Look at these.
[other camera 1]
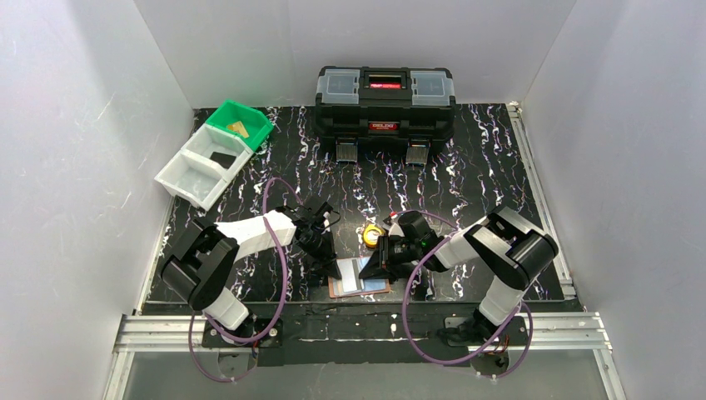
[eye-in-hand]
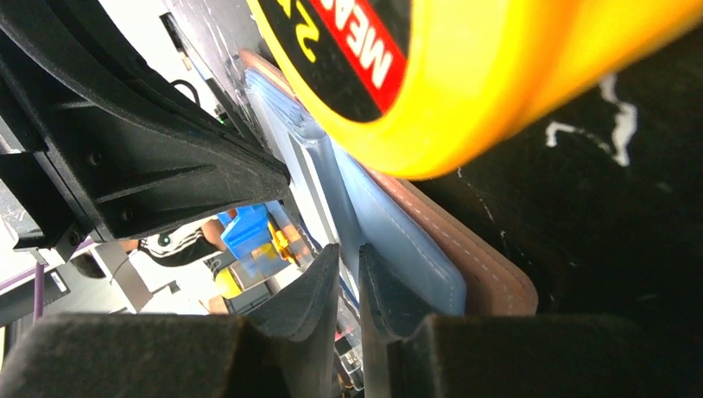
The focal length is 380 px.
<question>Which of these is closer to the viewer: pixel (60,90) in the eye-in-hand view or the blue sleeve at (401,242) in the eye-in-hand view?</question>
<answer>The blue sleeve at (401,242) in the eye-in-hand view.</answer>
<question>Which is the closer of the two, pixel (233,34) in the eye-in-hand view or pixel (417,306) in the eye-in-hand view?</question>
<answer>Pixel (417,306) in the eye-in-hand view is closer.</answer>
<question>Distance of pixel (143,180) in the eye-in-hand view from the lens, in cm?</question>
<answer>I'd estimate 15.9 cm.</answer>
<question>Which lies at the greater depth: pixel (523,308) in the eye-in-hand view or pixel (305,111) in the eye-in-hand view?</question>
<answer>Pixel (305,111) in the eye-in-hand view is further away.</answer>
